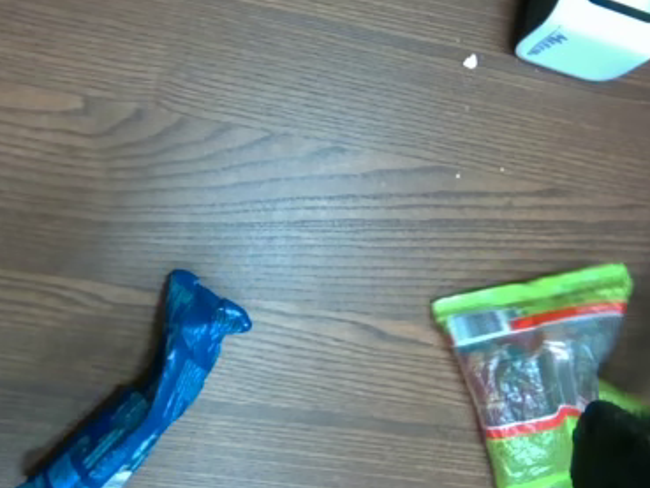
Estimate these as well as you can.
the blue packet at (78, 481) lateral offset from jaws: 11 cm left
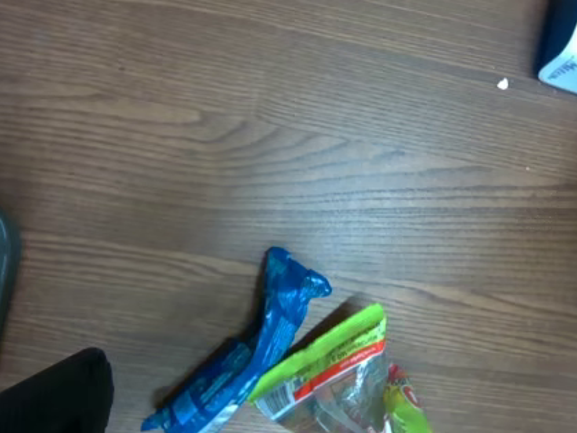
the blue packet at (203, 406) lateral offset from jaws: 11 cm left
